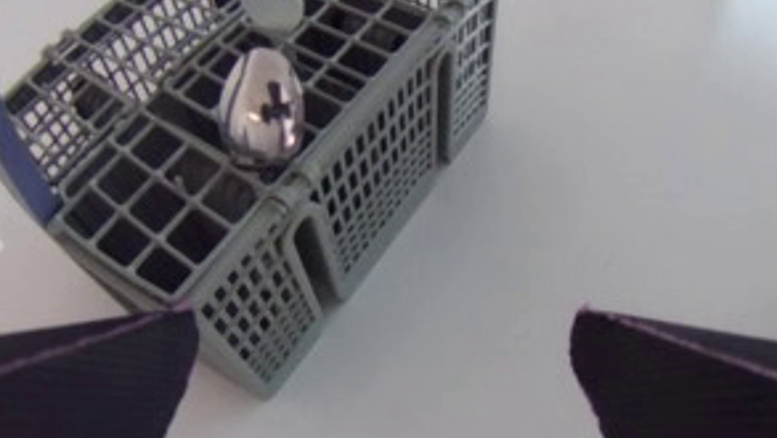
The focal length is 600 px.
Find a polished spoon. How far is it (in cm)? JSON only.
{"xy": [255, 99], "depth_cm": 18.8}
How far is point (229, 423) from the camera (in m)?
0.261
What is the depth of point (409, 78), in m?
0.237
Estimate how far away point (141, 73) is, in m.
0.224
